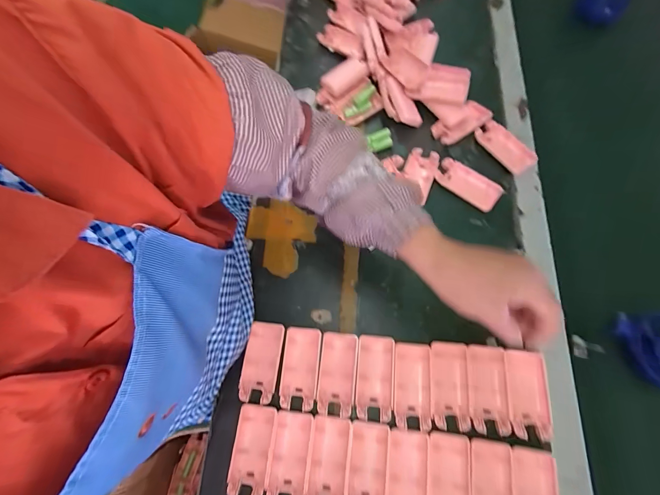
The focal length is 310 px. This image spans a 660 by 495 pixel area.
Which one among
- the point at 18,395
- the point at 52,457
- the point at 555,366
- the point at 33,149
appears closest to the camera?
the point at 33,149

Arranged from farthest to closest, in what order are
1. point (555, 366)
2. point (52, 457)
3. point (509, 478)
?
point (555, 366), point (509, 478), point (52, 457)

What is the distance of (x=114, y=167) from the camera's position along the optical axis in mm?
169

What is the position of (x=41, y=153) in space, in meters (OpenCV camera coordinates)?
(-0.133, -0.044, 0.144)

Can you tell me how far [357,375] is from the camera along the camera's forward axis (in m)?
0.395

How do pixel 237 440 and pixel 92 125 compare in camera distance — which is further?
pixel 237 440

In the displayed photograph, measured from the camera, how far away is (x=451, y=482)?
35.0 centimetres

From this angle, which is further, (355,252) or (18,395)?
(355,252)

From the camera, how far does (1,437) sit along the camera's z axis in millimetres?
164

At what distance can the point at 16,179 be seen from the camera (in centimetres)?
13.9

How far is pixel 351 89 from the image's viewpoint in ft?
1.805

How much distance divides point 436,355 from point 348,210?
22.7 cm

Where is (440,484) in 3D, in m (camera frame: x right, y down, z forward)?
(0.123, 0.266, 0.350)

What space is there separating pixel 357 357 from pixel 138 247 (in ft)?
0.961

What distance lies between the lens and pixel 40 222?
0.460 ft

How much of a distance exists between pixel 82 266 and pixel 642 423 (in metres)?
0.731

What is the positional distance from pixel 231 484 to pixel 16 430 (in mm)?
258

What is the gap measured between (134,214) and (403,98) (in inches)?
18.02

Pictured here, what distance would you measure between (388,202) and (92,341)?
23.9 centimetres

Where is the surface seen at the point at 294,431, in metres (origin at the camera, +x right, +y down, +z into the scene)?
(-0.043, 0.219, 0.372)

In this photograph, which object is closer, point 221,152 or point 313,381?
point 221,152

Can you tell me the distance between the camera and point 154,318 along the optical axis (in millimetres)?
203

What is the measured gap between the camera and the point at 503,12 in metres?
0.613
